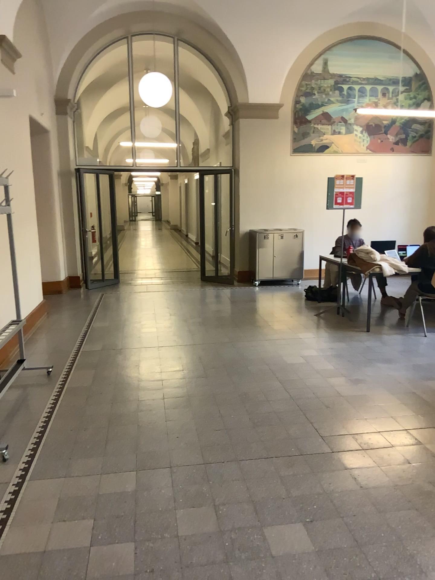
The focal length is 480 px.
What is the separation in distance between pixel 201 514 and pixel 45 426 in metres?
1.44

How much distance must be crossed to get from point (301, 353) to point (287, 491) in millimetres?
2321

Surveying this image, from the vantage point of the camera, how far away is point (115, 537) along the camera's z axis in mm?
2229

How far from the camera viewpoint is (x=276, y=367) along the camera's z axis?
444cm

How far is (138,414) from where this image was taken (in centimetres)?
349

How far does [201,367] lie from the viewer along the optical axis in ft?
14.7

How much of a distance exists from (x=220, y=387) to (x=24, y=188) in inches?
93.8

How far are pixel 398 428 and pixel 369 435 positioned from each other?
0.24 meters

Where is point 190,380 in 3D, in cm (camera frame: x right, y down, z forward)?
(-23, 84, 415)

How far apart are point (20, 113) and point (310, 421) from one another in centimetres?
340

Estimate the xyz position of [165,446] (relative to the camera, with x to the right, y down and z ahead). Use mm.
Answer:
(-324, 1031, 3045)

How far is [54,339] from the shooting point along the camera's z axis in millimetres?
4965

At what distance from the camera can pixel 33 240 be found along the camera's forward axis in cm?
436

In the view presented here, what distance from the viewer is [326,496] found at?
8.24 feet

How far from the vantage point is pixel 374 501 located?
247cm

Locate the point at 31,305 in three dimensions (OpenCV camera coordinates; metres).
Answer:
(-1.75, 0.21, 4.55)

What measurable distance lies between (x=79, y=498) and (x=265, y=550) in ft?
3.30

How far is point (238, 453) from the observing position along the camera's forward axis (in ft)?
9.70
